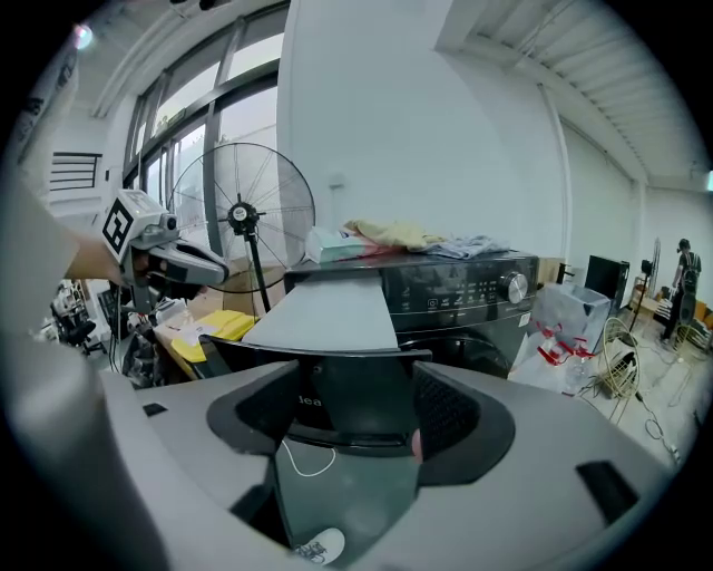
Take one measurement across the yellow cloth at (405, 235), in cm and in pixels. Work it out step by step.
Real size ≈ 24.6 cm
Endpoints: (348, 229), (444, 239)
Size in the image = √((444 − 348)² + (239 − 229)²) = 97 px
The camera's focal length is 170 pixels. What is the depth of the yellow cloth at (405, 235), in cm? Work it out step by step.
Depth = focal length × real size / size in the image = 170 × 24.6 / 97 = 43.1 cm
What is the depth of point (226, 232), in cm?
140.1
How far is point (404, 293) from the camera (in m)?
0.31
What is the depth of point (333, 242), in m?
0.37
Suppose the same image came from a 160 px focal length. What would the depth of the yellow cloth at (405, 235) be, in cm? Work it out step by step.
Depth = focal length × real size / size in the image = 160 × 24.6 / 97 = 40.6 cm
